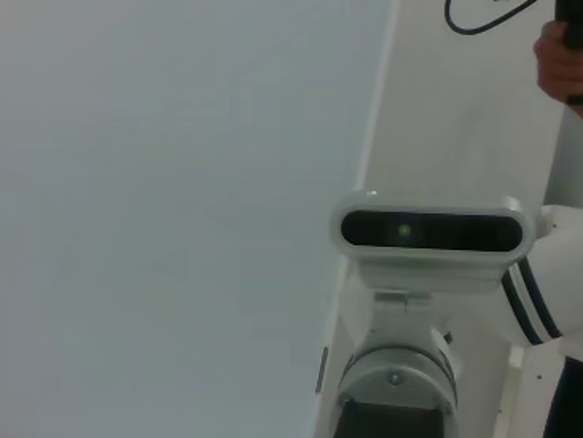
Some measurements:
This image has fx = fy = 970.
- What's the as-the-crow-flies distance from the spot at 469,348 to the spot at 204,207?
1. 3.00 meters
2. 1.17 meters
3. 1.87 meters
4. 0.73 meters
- 2.
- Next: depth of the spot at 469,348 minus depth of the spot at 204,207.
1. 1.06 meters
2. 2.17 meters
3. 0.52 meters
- 1.
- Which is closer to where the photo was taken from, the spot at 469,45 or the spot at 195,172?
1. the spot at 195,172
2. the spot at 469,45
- 1.
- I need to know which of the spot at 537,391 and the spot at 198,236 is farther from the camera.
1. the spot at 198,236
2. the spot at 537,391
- 2.
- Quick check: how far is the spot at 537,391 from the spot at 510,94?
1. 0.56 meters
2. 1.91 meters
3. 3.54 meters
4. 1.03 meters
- 1.
